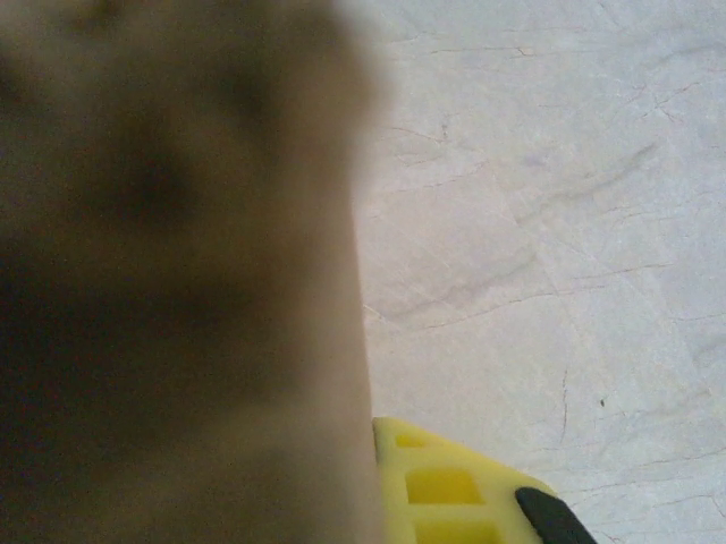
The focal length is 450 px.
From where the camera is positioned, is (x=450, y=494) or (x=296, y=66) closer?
(x=450, y=494)

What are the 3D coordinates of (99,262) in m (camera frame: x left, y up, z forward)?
(0.120, 0.005, 0.205)

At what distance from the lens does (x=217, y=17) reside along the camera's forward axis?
221 millimetres

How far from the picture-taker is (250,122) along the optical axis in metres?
0.221

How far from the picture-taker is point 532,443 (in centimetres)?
25.5

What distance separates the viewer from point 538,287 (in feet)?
0.826

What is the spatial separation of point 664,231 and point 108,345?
302 mm

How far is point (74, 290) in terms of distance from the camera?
201mm

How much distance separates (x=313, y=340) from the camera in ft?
0.717

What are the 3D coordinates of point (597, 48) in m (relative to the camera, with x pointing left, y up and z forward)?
(-0.136, 0.128, 0.250)

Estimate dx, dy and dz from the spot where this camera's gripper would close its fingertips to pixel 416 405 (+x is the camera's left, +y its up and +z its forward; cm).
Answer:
(-3.1, -3.8, 15.4)

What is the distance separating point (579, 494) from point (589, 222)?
0.160 metres

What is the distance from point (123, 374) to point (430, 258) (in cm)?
15.9

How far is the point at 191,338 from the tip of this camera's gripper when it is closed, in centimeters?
13.1

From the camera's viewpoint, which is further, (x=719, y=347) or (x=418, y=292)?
(x=719, y=347)

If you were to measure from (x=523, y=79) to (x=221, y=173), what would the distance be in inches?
6.74

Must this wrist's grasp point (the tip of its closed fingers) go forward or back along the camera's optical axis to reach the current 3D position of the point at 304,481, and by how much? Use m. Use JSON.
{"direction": "back", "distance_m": 0.021}

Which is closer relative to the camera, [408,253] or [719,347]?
[408,253]

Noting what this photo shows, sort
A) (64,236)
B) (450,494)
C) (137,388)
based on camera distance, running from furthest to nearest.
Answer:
(64,236), (137,388), (450,494)

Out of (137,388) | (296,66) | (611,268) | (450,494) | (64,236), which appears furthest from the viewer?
(611,268)

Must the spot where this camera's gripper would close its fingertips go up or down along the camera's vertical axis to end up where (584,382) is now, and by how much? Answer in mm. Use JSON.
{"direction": "down", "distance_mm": 28}

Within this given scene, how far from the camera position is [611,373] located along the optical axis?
25.9 centimetres

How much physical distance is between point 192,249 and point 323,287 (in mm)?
66

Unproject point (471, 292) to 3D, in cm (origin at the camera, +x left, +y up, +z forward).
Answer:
(-6.3, -1.1, 24.7)

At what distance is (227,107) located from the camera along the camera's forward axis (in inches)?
8.64

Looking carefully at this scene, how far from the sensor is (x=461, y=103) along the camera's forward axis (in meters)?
0.242
